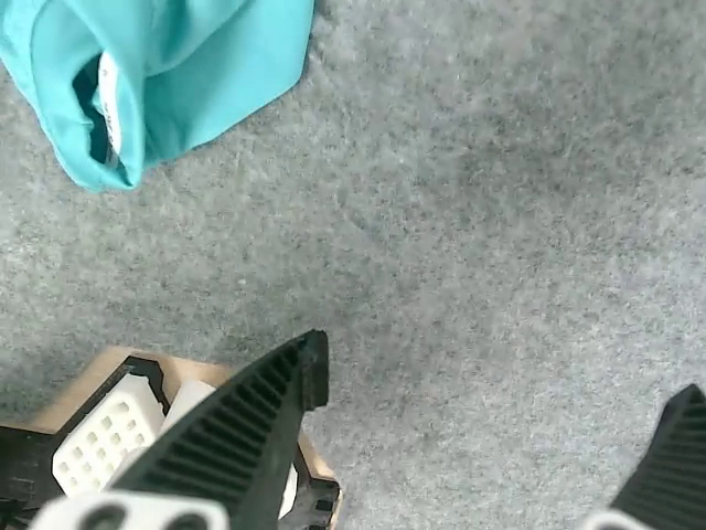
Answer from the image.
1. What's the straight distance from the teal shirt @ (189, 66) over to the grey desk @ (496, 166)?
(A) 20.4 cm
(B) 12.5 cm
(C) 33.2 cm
B
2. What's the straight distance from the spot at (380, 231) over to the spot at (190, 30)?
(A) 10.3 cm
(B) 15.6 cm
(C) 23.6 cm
A
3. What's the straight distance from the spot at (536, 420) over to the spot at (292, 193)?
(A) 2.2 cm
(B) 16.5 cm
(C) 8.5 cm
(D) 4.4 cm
B
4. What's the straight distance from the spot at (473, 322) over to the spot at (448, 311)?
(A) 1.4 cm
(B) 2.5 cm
A
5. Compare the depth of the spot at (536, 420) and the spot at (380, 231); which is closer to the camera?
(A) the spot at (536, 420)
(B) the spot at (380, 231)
B
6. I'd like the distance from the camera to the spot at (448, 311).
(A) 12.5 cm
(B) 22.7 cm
B
